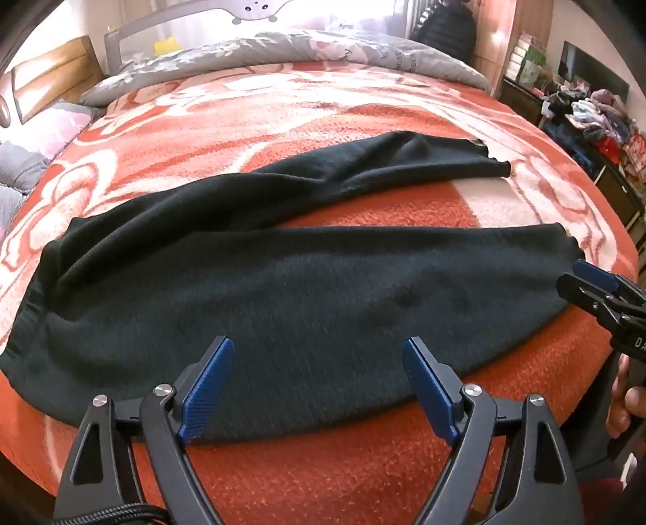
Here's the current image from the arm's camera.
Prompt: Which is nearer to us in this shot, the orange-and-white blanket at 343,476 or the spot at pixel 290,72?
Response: The orange-and-white blanket at 343,476

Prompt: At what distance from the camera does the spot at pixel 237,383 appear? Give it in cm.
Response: About 13.6 cm

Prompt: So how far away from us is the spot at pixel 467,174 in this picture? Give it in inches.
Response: About 10.8 in

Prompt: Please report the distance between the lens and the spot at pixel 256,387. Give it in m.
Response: About 0.135 m

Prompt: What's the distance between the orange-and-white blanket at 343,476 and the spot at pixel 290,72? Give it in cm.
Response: About 89.3 cm

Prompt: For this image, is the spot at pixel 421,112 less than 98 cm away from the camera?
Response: Yep

